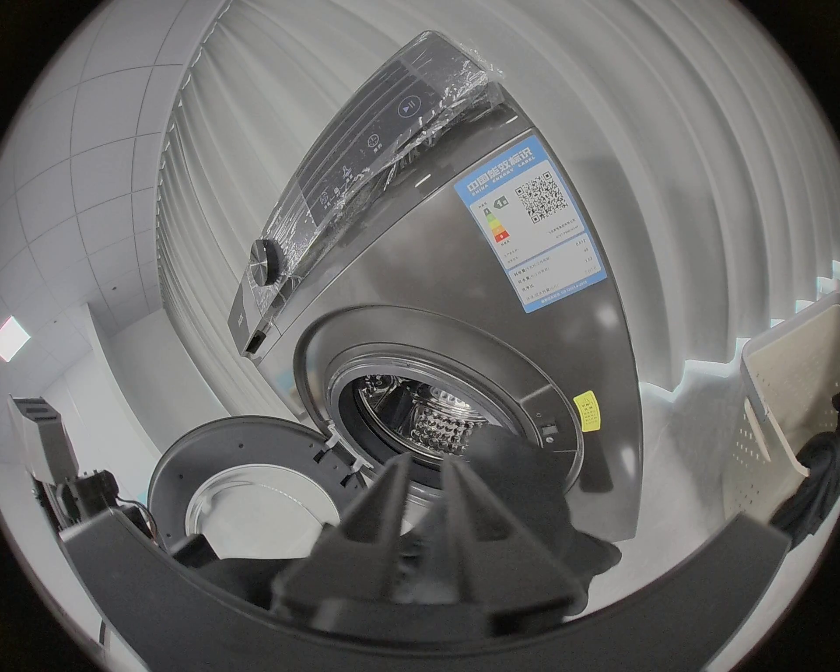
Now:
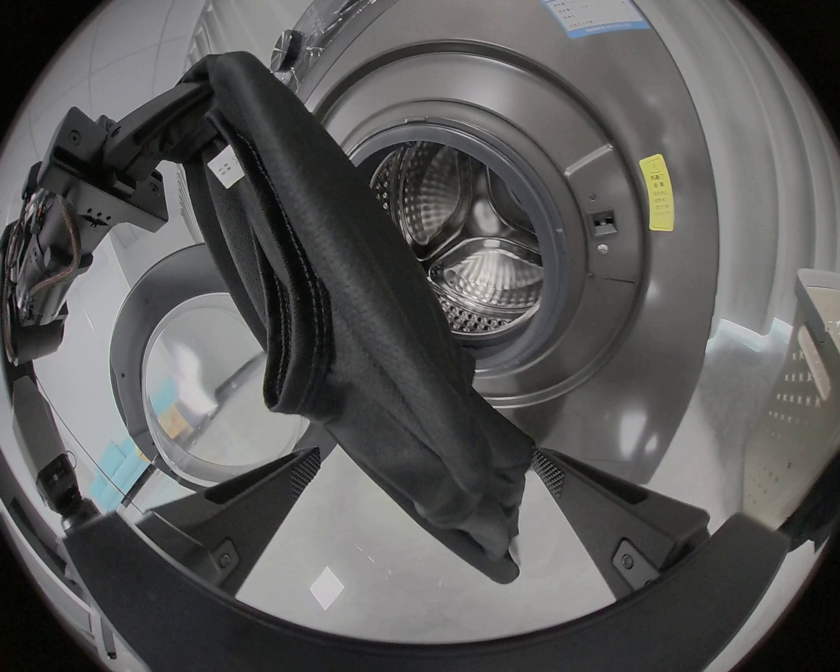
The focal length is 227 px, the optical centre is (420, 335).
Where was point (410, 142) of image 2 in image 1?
[395, 371]
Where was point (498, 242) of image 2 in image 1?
hidden
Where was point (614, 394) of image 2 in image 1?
[580, 503]
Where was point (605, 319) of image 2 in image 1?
[560, 470]
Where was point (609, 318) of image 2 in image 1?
[562, 469]
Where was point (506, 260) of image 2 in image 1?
hidden
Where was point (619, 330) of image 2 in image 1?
[571, 474]
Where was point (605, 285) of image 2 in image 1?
[555, 455]
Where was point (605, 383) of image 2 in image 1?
[570, 499]
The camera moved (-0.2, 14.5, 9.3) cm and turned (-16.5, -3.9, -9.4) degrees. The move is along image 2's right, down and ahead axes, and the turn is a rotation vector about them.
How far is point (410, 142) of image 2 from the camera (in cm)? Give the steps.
Same point in image 1: (395, 371)
Lens distortion: too large to triangulate
Depth ≈ 17.5 cm
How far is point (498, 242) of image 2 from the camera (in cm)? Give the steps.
Same point in image 1: hidden, so can't triangulate
Depth ≈ 47.0 cm
